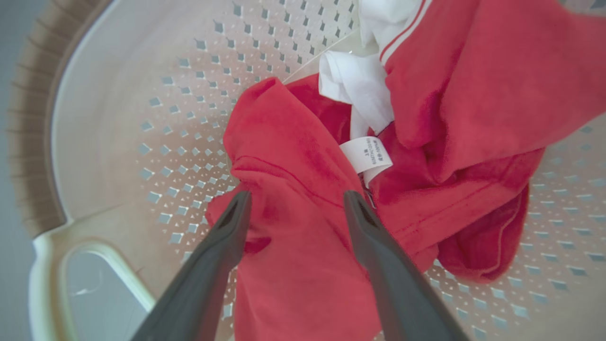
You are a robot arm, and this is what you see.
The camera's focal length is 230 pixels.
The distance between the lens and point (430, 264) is 14.7 cm.
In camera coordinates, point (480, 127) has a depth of 10.5 cm.
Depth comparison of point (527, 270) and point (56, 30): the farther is point (527, 270).
